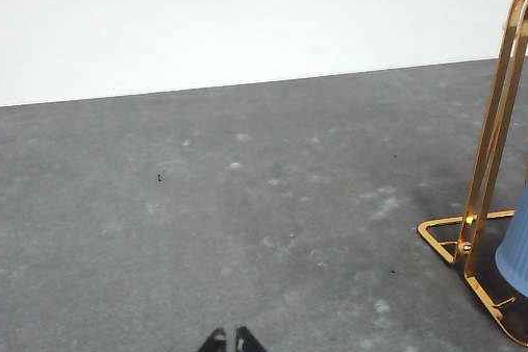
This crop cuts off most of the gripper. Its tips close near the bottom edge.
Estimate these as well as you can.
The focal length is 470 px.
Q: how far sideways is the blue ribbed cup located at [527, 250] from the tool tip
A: Around 14.9 centimetres to the right.
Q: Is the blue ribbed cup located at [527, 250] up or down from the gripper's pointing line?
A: Go down.
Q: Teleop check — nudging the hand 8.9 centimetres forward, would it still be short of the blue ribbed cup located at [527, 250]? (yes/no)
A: yes
